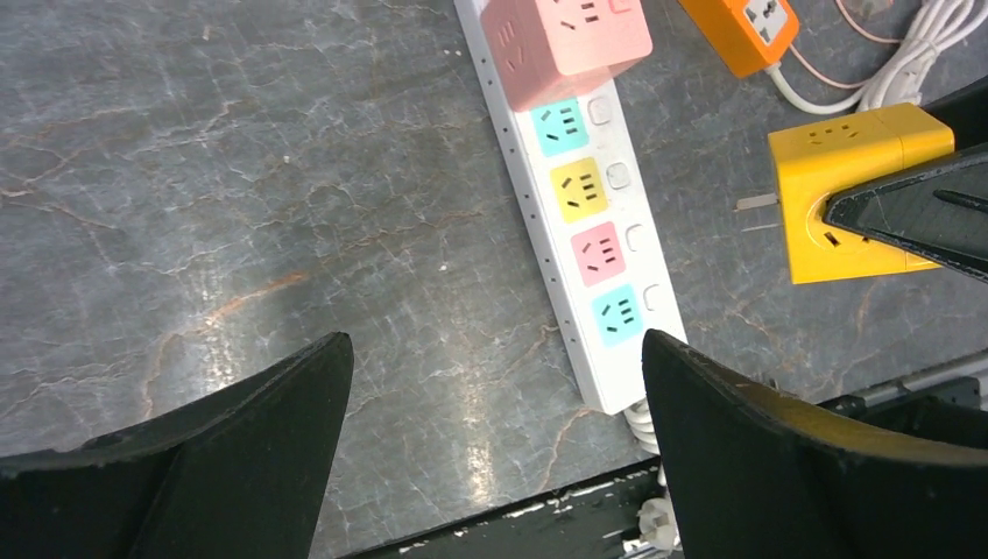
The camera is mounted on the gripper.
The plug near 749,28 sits 346 millimetres from the gripper's fingertips.
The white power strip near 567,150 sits 189 millimetres from the gripper's fingertips.
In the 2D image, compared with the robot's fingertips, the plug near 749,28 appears higher.
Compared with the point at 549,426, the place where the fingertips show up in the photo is higher.
